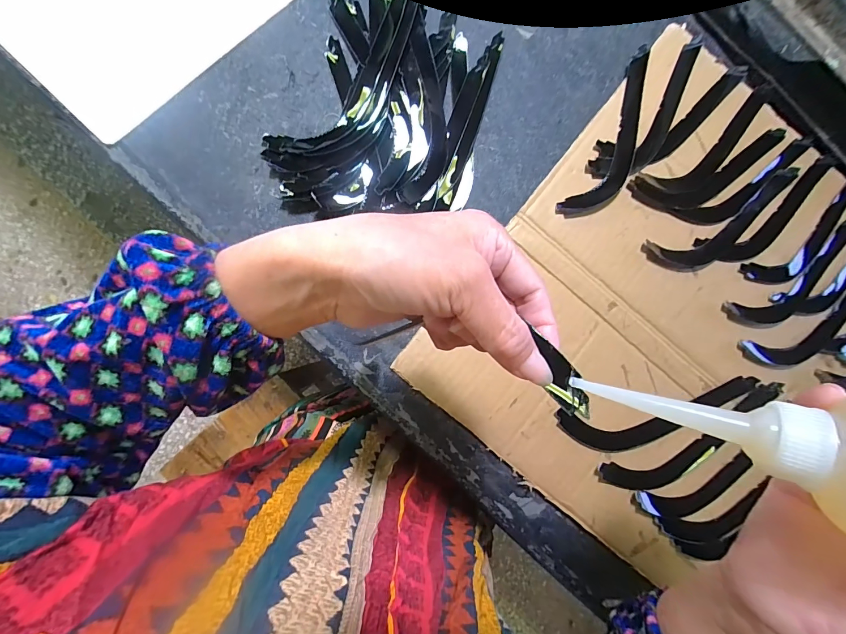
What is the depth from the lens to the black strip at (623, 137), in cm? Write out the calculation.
Opposite edges: (649, 48), (563, 216)
Actual size across the line of sight ≈ 18.7 cm
Apparent size = √((649 - 563)² + (216 - 48)²) = 189 px
Focal length ≈ 370 px
Depth = focal length × actual size / apparent size = 370 × 18.7 / 189 = 36.6 cm
